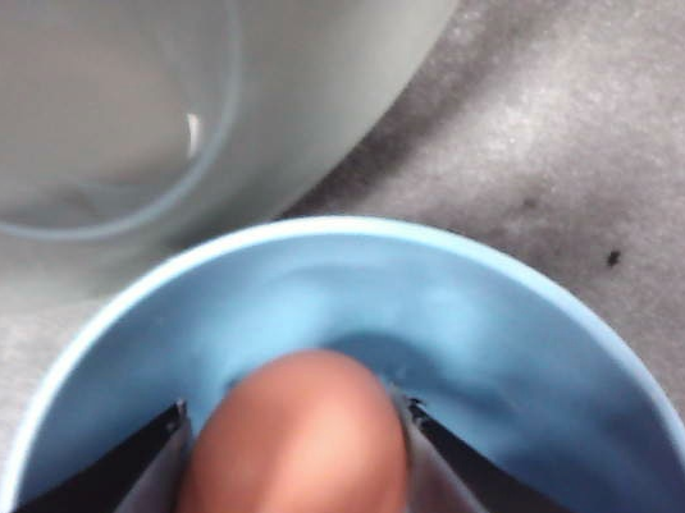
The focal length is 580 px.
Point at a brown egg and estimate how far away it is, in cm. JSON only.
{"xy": [296, 479], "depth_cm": 9.8}
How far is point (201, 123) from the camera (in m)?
0.148
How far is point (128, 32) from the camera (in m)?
0.150
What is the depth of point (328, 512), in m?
0.096
